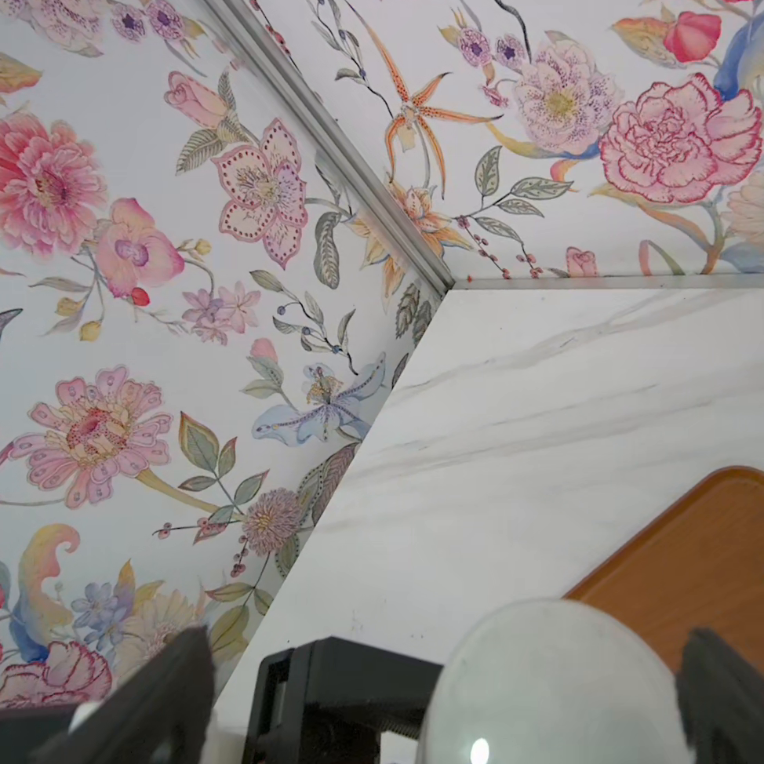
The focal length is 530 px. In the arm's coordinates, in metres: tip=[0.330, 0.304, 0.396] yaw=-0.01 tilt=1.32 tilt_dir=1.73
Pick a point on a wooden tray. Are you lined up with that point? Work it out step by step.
Wooden tray: pixel (737, 562)
Spot straight below the gripper: (466, 679)
Error right in the image ≈ 0.031 m
Error up in the image ≈ 0.171 m
Image right, in the arm's axes = (cos(yaw), sin(yaw)) = (cos(-0.01), sin(-0.01)) = (1.000, -0.010)
Image up, in the arm's axes = (-sin(yaw), cos(yaw)) = (0.010, 1.000)
Move = error right × image right + error up × image up = 0.031 × (1.000, -0.010) + 0.171 × (0.010, 1.000) = (0.033, 0.171) m
Goal = tip + move = (0.330, 0.304) + (0.033, 0.171) = (0.363, 0.475) m
Distance to move = √(0.033² + 0.171²) = 0.174 m
Lined up (within 0.02 m)? 0.174 ≥ 0.02, so no
